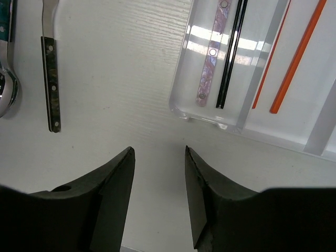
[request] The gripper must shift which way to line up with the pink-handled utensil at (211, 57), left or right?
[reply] right
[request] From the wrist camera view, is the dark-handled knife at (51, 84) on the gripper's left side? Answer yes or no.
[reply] Yes.
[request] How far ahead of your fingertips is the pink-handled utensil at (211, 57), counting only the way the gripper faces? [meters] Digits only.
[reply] 0.117
